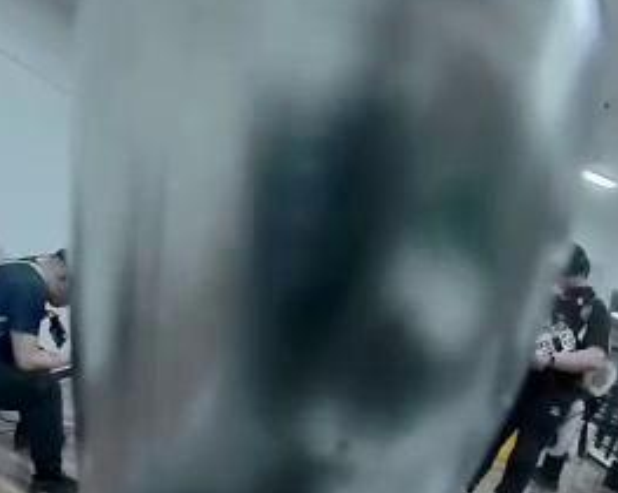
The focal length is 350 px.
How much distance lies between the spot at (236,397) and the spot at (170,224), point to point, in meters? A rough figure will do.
Around 0.03 m
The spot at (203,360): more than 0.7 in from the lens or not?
Yep
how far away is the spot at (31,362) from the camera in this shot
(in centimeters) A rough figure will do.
Around 92 cm
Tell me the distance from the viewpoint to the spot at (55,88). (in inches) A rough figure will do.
Around 80 in
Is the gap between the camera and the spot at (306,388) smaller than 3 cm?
Nope
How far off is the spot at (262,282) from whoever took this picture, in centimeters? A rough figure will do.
Around 5 cm
